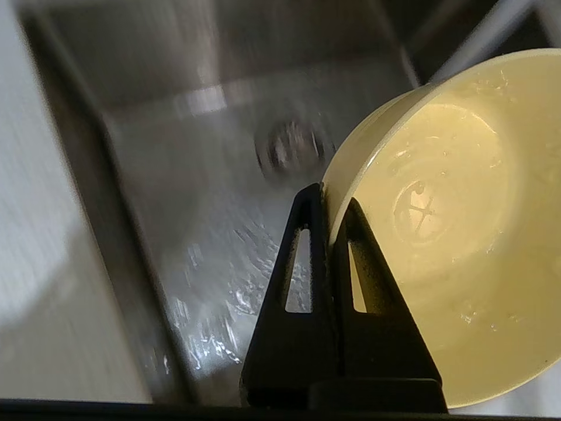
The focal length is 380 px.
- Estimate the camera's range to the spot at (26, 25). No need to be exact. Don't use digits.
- eleven inches
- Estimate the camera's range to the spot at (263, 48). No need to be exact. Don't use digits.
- eighteen inches
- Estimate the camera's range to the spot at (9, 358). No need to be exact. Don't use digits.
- nine inches
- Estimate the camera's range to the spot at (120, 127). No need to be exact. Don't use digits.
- eighteen inches
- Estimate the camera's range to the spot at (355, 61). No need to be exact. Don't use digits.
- twenty-two inches
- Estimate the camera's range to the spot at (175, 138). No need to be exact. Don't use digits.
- nineteen inches
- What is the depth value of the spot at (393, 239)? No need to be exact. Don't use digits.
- seven inches
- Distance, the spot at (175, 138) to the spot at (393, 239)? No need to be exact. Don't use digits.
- fifteen inches
